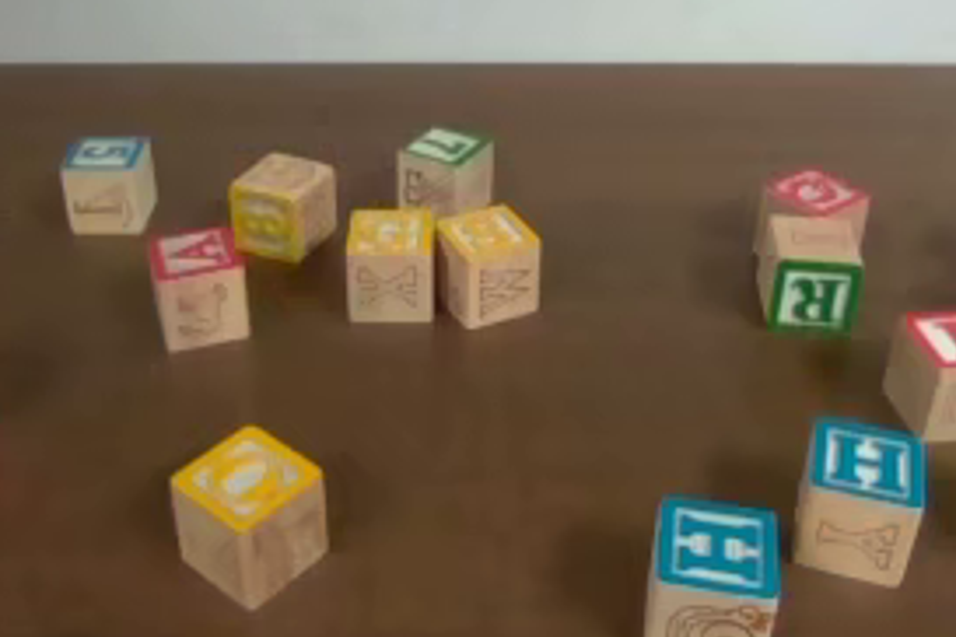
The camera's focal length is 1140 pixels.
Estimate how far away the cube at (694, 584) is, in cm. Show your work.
Real size ~ 3.1 cm
Endpoints: (649, 578), (777, 596)
Apparent size = sqrt((777 - 649)**2 + (596 - 578)**2) = 129 px
Depth = focal length * real size / apparent size = 1140 * 3.1 / 129 = 27.4 cm
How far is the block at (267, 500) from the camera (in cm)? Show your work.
Real size ~ 4.2 cm
Endpoints: (191, 562), (311, 465)
Apparent size = sqrt((311 - 191)**2 + (562 - 465)**2) = 154 px
Depth = focal length * real size / apparent size = 1140 * 4.2 / 154 = 31.1 cm
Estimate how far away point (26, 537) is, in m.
0.326
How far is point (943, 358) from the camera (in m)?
0.354
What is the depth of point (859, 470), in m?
0.309
